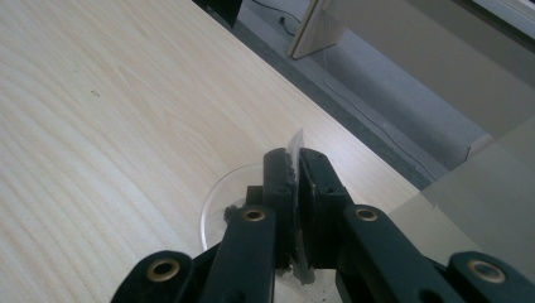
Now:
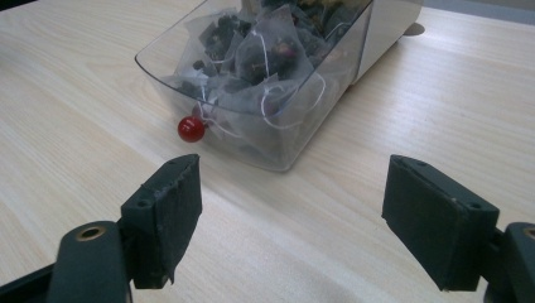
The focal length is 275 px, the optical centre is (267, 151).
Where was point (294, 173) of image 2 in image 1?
out of view
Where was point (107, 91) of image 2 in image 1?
out of view
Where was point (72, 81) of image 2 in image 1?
out of view
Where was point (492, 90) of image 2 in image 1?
out of view
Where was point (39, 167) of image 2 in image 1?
out of view
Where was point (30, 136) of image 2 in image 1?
out of view
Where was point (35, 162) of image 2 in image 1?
out of view
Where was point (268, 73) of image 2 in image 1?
out of view
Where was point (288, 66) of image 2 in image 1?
out of view
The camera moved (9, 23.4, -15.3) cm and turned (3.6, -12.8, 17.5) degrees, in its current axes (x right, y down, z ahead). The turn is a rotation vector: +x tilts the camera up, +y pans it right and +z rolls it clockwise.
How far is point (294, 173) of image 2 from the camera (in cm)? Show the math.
In image 1: out of view, so can't triangulate
Depth by eye ≈ 19.0 cm
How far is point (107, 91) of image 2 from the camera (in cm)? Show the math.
In image 1: out of view, so can't triangulate
Depth by eye ≈ 27.0 cm
